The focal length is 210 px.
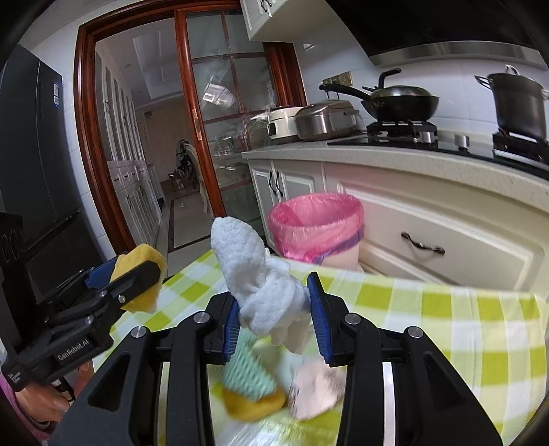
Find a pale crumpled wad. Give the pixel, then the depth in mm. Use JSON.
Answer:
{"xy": [316, 391], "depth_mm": 163}

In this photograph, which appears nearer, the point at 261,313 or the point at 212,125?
the point at 261,313

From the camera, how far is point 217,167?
4.640 feet

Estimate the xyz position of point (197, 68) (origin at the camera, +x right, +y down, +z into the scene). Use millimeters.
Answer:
(-551, -1106, 1098)

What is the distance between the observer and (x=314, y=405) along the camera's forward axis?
0.509 ft

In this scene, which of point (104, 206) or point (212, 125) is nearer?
point (104, 206)

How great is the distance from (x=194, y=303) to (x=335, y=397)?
322 millimetres

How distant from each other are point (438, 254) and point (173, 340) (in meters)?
0.52

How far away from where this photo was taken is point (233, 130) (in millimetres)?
1388

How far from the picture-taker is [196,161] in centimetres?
235.5

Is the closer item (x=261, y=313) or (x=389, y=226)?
(x=261, y=313)

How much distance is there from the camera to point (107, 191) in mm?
1051

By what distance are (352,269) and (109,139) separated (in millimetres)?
2007

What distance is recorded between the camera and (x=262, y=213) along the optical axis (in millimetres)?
1433

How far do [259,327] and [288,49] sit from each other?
1.82 m

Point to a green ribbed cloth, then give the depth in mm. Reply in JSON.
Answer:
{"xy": [247, 377], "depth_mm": 161}

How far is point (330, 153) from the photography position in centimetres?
57.5

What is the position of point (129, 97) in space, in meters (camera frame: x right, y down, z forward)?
(-2.335, -2.059, 2.282)

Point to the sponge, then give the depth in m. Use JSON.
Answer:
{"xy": [140, 257], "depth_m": 0.137}

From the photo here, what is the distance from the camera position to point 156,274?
0.14m
